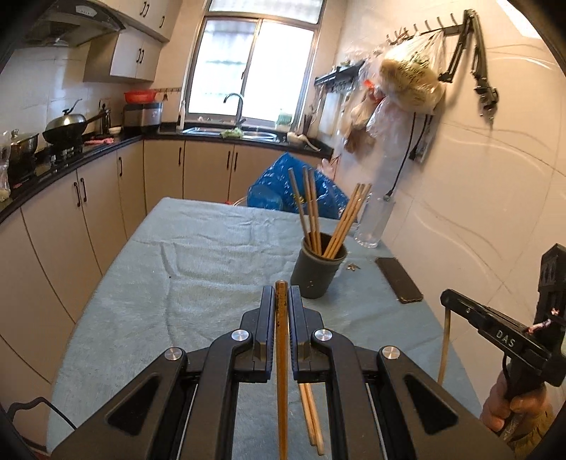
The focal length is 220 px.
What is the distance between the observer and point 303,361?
6.4 cm

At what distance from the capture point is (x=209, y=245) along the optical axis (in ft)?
1.52

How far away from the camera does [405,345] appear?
1.057 feet

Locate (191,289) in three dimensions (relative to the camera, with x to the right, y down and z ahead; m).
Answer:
(-0.157, 0.094, 0.347)

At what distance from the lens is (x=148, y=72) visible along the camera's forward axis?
1261 millimetres

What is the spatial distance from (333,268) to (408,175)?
1.942 feet

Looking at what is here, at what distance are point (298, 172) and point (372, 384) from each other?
915 mm

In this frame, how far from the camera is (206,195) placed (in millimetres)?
1584

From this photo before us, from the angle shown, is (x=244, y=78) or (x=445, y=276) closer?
(x=445, y=276)

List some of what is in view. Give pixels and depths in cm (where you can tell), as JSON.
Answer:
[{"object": "single chopstick", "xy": [282, 354]}, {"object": "dark utensil holder", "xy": [317, 271], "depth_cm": 35.9}, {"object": "counter", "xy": [198, 269], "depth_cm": 39.4}, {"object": "phone", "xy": [399, 280], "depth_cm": 48.4}, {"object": "glass pitcher", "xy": [371, 226]}]

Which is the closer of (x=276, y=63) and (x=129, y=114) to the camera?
(x=129, y=114)

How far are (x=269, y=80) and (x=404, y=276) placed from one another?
6.649 feet

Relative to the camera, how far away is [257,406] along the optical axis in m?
0.21

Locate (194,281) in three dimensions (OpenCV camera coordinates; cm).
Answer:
(-15.8, 8.3, 36.4)

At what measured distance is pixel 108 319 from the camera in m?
0.24

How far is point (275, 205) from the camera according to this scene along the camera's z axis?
0.91m

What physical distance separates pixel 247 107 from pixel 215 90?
0.38 metres
